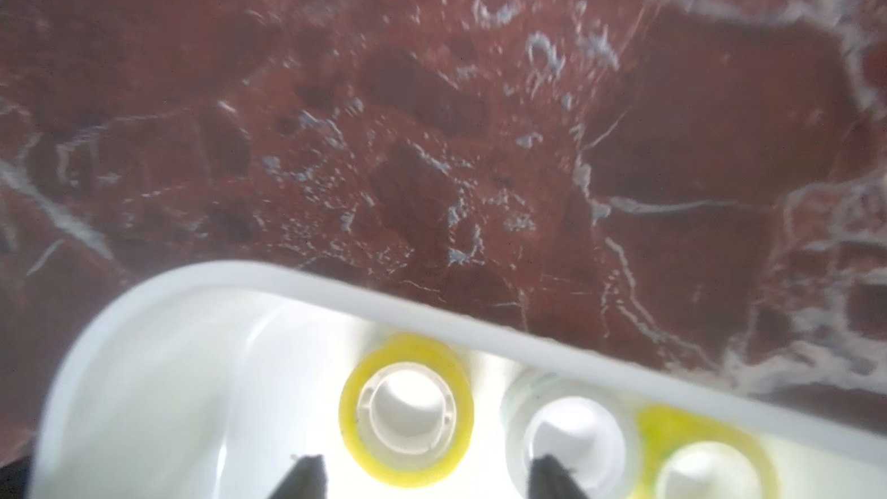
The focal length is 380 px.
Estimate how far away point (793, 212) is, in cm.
14.2
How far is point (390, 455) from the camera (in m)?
0.14
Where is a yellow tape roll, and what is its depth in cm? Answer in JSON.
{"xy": [673, 431], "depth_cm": 13.2}
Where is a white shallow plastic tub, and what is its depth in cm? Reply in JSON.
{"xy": [194, 394], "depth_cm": 13.6}
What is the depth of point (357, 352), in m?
0.15
